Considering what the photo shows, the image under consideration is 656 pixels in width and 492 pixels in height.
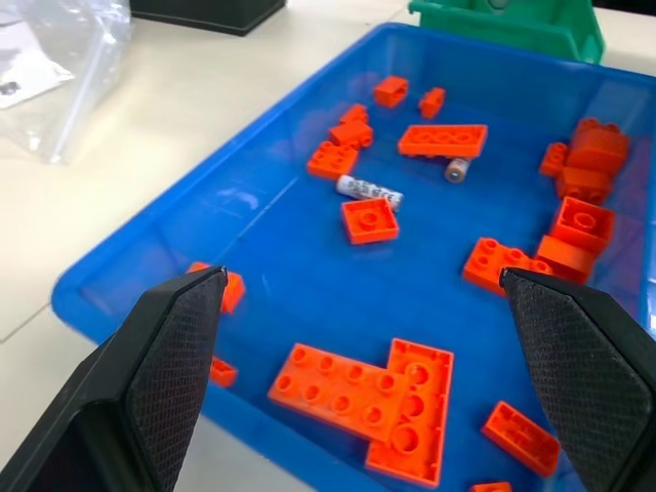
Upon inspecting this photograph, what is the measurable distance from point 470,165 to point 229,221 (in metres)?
0.186

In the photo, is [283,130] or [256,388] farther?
[283,130]

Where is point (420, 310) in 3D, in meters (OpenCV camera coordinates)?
(0.051, 0.033, 0.222)

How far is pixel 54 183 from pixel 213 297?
280 mm

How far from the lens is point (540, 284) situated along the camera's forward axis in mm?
86

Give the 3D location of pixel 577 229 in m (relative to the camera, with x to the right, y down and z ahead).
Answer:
(0.150, -0.012, 0.240)

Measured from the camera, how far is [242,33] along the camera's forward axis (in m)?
0.470

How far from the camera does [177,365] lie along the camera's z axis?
0.235 ft

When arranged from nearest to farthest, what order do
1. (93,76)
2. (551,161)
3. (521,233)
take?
(521,233)
(551,161)
(93,76)

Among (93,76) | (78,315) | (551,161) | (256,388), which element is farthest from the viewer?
(93,76)

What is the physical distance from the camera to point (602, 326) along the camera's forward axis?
0.067m

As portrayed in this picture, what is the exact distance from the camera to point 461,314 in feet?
0.722

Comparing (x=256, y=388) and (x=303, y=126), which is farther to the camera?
(x=303, y=126)

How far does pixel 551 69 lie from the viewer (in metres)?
0.312

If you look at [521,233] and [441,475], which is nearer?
[441,475]

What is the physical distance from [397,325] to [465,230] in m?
0.088

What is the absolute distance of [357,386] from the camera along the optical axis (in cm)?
17.5

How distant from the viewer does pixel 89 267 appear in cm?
17.2

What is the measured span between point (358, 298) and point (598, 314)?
0.530 feet

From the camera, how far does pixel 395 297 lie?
228 mm

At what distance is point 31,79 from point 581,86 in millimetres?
465

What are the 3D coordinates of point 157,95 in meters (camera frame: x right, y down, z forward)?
(-0.162, -0.146, 0.379)

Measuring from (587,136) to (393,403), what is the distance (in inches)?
9.75
